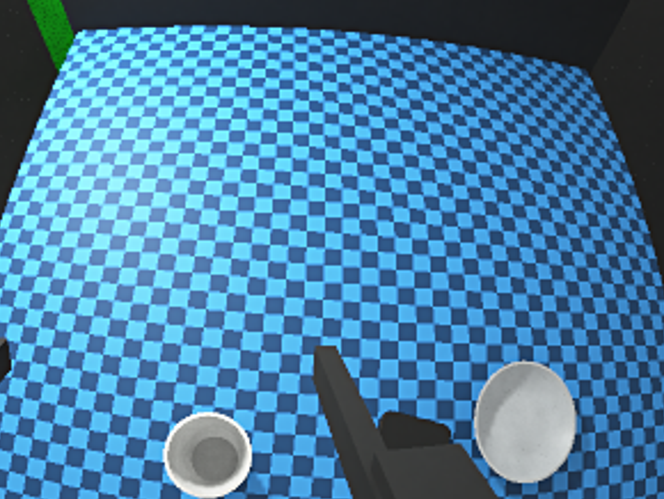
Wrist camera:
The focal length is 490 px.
Operator: i need the depth for the bowl at 525,422
[millimeters] Number only.
Robot: 485
Operator: Tell me the distance between the camera and the cup at 207,454. [millimeters] Number only.
Robot: 429
Operator: what is distance between the bowl at 525,422 and the cup at 207,454
[millimeters] Number only.
Robot: 332
Operator: Pick the farther one: pixel 51,37 or pixel 307,257.
Robot: pixel 51,37
Operator: What's the range from the camera to pixel 527,472, in millimeters? Number only.
Robot: 452
